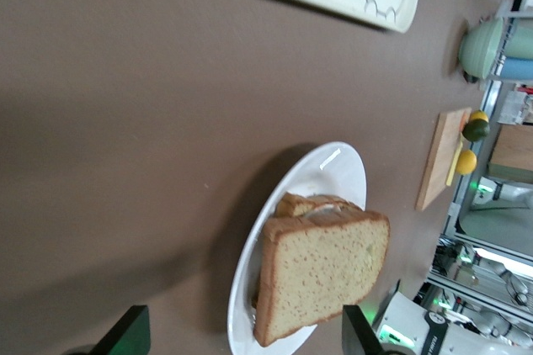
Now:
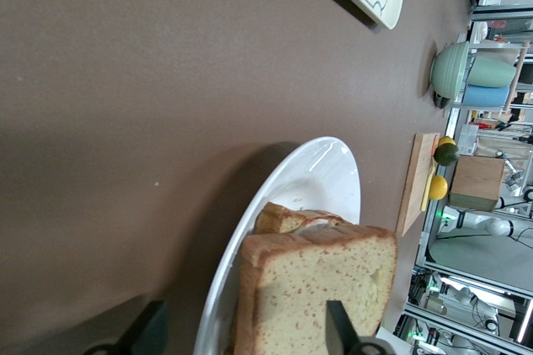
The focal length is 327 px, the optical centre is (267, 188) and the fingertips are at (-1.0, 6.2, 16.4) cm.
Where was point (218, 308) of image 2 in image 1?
[248, 268]
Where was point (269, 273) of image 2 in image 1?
[282, 246]
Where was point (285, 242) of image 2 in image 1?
[294, 224]
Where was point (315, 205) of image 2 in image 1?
[326, 191]
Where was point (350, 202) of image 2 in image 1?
[357, 188]
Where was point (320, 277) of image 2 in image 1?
[321, 249]
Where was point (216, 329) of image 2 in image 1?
[246, 282]
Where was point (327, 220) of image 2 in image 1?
[333, 205]
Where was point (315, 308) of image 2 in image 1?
[317, 271]
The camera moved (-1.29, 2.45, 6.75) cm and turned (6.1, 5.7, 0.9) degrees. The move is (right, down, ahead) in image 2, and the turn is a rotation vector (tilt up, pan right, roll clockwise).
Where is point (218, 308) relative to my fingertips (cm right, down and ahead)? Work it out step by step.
In image 1: (248, 268)
Lens distortion: small
Corrected for the turn = (248, 268) rotated by (-6.1, -5.7, -0.9) degrees = (215, 308)
Shift in x = 215 - 218 = -3 px, too small to triangulate
Depth by eye ~ 19.2 cm
Right of the camera = (x - centre x) * depth / focal length = (218 - 267) * 19.2 / 327 = -2.9 cm
Down from the camera = (y - centre y) * depth / focal length = (308 - 188) * 19.2 / 327 = 7.0 cm
Offset = (right, down, depth) - fingertips = (-2.9, 7.0, 19.2) - (-1.0, 6.2, 16.4) = (-1.9, 0.8, 2.8) cm
Between the fingers? no
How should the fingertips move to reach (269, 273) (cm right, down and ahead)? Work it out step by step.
In image 1: (282, 246)
Lens distortion: small, but the shift is too small to rely on once the turn is undone
Depth by eye ~ 17.2 cm
Right of the camera = (x - centre x) * depth / focal length = (269 - 267) * 17.2 / 327 = 0.1 cm
Down from the camera = (y - centre y) * depth / focal length = (273 - 188) * 17.2 / 327 = 4.5 cm
Offset = (right, down, depth) - fingertips = (0.1, 4.5, 17.2) - (-1.0, 6.2, 16.4) = (1.1, -1.7, 0.8) cm
Between the fingers? maybe
